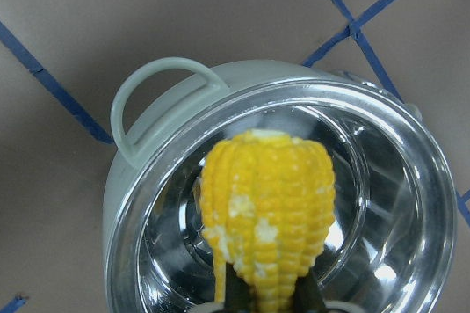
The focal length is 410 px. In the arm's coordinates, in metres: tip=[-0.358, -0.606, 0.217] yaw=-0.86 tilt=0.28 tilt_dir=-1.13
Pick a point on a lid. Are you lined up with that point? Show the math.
Lid: at (384, 261)
Going straight down, the gripper lands at: (266, 285)
Gap right in the picture ≈ 0.145 m
Gap up in the picture ≈ -0.074 m, after correcting for the viewing angle (in raw pixels, the point is above the landing spot)
Picture right, in the arm's axes = (cos(yaw), sin(yaw)) = (cos(-0.86), sin(-0.86)) = (0.652, -0.758)
Picture up, in the arm's axes = (-sin(yaw), cos(yaw)) = (0.758, 0.652)
Move = gap right × picture right + gap up × picture up = 0.145 × (0.652, -0.758) + (-0.074) × (0.758, 0.652) = (0.038, -0.158) m
Goal = tip + move = (-0.358, -0.606) + (0.038, -0.158) = (-0.320, -0.764) m
Distance to move = √(0.038² + (-0.158)²) = 0.163 m
Lined up (within 0.02 m)? 0.163 ≥ 0.02, so no
